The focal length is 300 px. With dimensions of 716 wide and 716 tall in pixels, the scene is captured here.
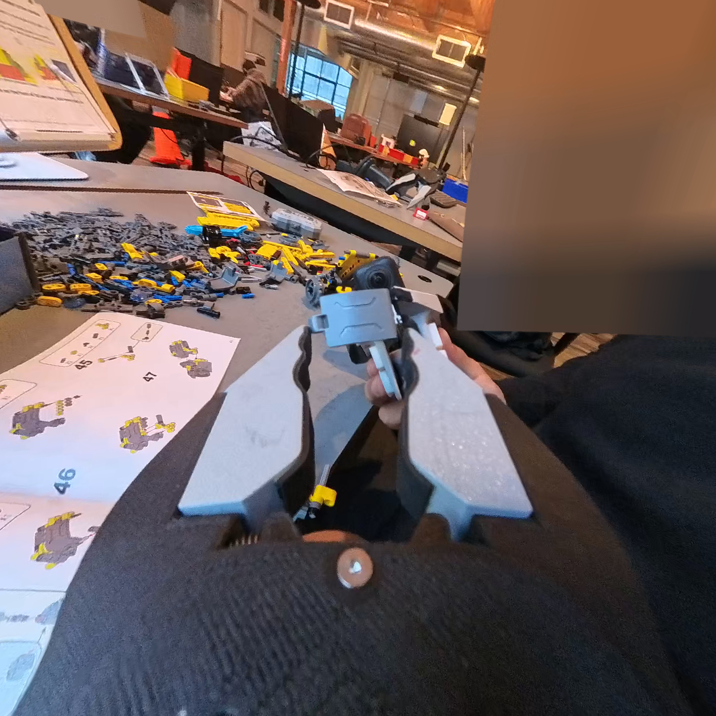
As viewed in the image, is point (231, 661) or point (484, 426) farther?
point (484, 426)

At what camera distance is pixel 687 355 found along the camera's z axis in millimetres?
178

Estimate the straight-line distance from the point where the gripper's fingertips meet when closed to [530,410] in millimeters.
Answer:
242

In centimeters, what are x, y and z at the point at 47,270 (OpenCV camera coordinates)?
(-30.9, -8.7, 29.9)

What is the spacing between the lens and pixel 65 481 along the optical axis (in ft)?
0.53

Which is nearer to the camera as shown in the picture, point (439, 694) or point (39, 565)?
point (439, 694)

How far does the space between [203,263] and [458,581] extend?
451 millimetres

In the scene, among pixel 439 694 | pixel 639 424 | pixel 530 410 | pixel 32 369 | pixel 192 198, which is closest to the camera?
pixel 439 694

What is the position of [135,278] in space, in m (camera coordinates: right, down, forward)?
(-0.254, -0.091, 0.342)

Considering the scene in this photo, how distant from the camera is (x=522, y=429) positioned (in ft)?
0.26

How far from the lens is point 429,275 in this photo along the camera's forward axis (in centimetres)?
72.4

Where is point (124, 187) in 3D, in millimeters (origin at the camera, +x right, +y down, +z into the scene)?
(-431, -315, 555)

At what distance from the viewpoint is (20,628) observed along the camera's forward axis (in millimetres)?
108

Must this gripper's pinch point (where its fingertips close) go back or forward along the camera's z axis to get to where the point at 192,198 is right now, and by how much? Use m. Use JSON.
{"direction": "forward", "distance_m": 0.470}

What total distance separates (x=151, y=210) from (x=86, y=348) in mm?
384

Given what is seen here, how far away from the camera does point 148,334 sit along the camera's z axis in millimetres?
278

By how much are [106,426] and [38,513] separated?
58 millimetres

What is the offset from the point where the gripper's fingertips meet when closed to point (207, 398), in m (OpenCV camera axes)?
(-0.119, 0.047, 0.086)

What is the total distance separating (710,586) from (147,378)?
1.072 ft

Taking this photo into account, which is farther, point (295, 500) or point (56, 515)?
point (56, 515)

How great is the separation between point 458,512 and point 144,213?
625 millimetres

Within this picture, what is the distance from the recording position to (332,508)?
0.697ft

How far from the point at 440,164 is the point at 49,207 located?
5.15 m

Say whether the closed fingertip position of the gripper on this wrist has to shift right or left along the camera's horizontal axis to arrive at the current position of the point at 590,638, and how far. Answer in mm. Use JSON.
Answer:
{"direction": "right", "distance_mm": 33}

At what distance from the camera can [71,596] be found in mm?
50

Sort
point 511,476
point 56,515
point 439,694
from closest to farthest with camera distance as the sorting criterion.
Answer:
point 439,694
point 511,476
point 56,515

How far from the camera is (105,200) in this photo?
1.590 ft
